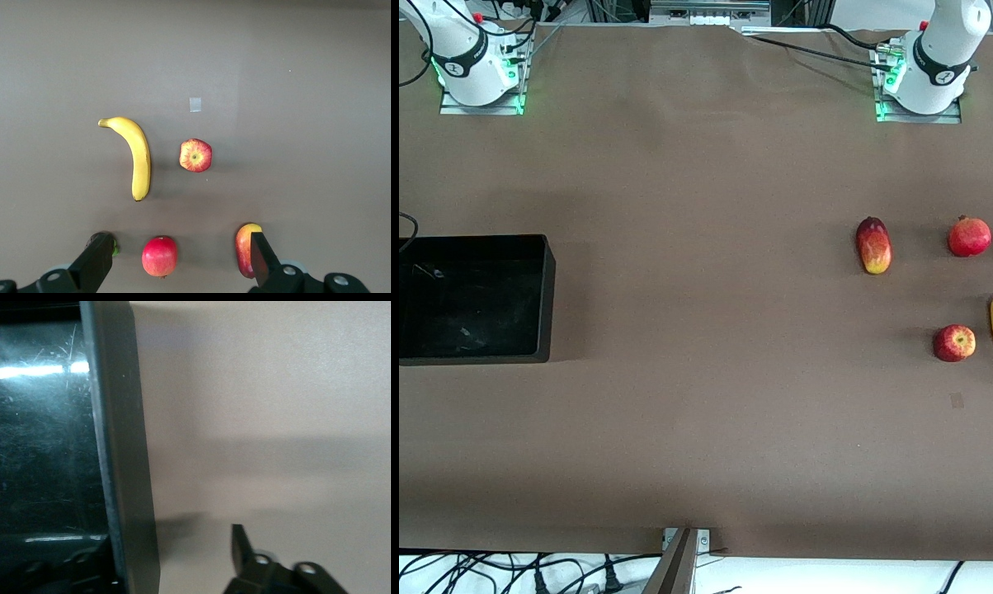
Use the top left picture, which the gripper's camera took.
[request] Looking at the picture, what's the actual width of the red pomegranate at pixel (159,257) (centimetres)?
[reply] 7.6 centimetres.
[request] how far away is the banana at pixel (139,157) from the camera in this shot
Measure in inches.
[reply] 19.1 inches.
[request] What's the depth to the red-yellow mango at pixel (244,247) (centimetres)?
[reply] 50.3 centimetres.
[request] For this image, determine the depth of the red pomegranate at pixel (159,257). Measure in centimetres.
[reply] 48.3 centimetres.
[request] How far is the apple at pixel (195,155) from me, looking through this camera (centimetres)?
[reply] 46.4 centimetres.
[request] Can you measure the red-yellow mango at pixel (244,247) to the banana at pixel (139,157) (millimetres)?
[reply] 291 millimetres.
